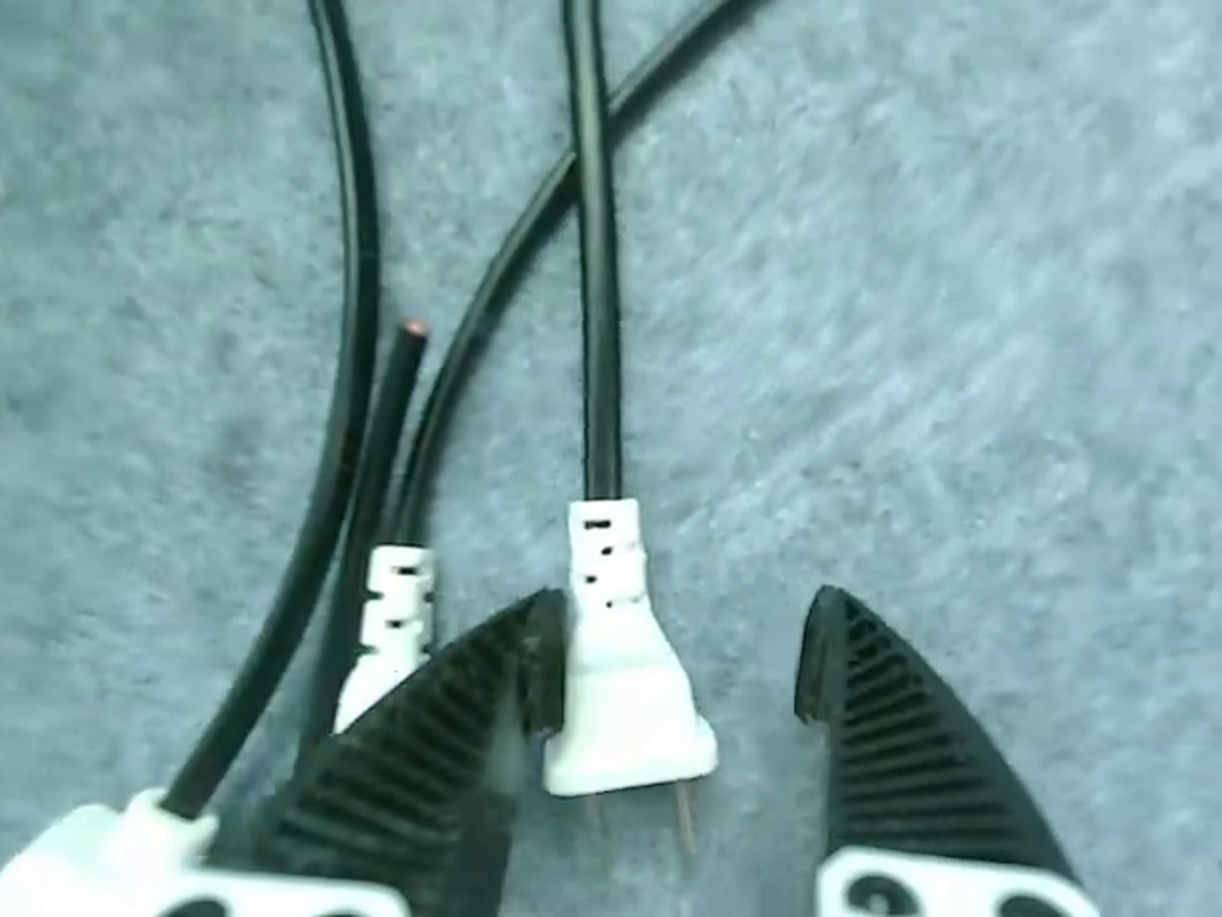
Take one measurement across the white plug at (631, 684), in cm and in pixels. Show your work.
Actual size ≈ 3.8 cm
Edges: (631, 499), (631, 786)
Apparent size = 786 - 499 = 287 px
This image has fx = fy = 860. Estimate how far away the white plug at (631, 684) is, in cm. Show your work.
Depth = focal length · actual size / apparent size = 860 · 3.8 / 287 = 11.4 cm
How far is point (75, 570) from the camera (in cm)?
12.4
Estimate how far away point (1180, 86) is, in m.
0.133
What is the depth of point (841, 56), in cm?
13.0
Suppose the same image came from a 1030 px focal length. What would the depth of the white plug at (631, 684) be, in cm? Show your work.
Depth = focal length · actual size / apparent size = 1030 · 3.8 / 287 = 13.6 cm
